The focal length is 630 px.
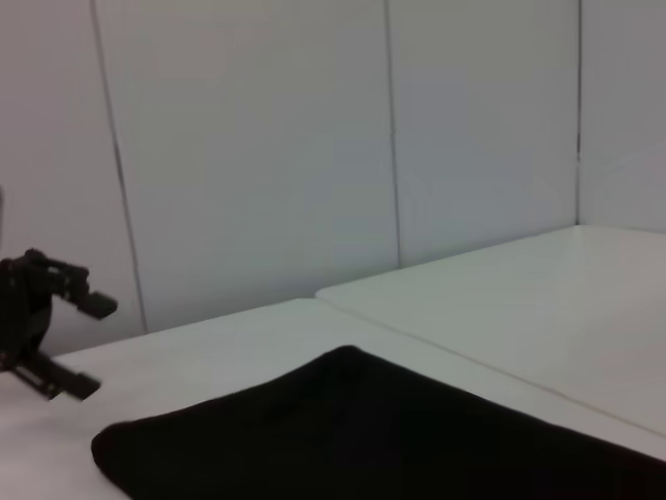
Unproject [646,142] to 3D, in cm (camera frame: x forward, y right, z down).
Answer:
(102.9, 49.7, -17.6)

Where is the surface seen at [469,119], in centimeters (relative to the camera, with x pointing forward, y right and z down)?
(101.0, 20.8, -21.0)

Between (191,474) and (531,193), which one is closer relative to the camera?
(191,474)

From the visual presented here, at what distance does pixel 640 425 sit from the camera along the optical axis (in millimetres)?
463

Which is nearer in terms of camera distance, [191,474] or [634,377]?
[191,474]

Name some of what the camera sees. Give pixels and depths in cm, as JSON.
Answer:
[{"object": "shirt", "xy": [364, 439], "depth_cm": 46.4}]

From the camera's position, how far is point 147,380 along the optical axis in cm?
61.6

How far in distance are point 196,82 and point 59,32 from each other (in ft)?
0.530

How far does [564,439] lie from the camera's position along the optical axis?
1.465 ft

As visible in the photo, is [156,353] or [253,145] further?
[253,145]

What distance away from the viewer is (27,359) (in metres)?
0.501

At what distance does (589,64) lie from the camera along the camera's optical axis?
1078 millimetres

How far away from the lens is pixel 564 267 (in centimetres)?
90.4

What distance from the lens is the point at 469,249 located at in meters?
1.055

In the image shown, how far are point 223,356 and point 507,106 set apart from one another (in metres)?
0.649

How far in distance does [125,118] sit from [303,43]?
0.847ft

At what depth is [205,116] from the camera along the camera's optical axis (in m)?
0.816

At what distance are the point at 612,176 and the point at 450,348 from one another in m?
0.623
